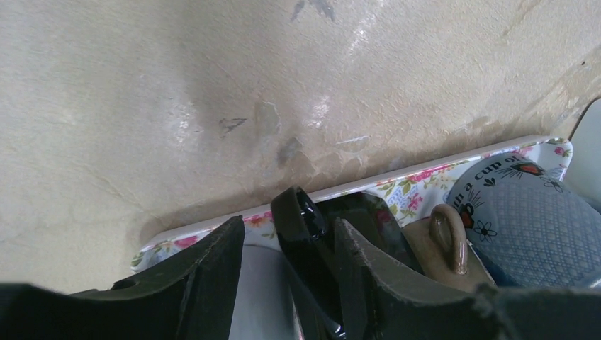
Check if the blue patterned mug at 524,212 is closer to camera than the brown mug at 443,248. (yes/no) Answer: Yes.
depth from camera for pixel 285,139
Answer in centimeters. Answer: 17.2 cm.
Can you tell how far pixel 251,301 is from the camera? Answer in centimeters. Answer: 18.1 cm.
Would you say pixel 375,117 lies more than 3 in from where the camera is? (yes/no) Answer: Yes.
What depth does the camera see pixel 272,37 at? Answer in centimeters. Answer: 14.0 cm.
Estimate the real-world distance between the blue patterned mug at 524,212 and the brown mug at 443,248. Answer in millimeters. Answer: 55 mm.
